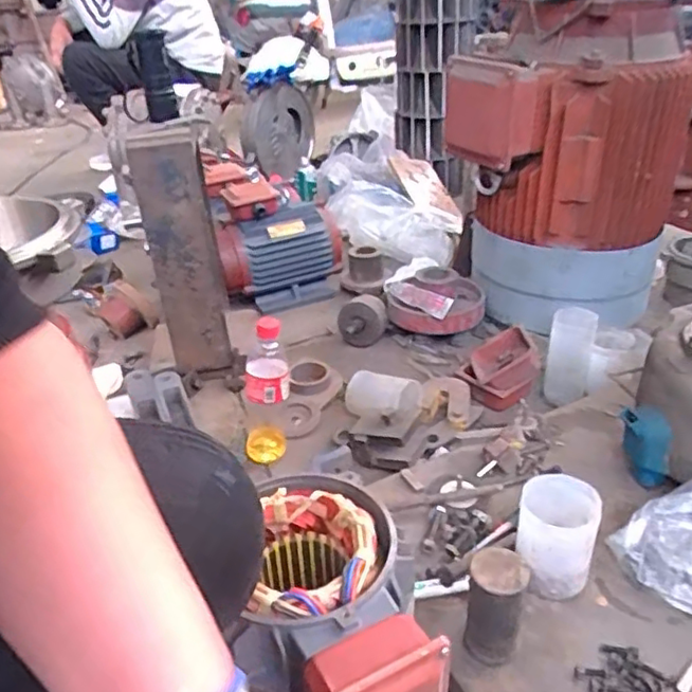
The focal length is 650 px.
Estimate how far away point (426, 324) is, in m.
1.213
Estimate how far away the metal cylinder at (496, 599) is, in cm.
59.9
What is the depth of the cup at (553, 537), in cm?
67.2
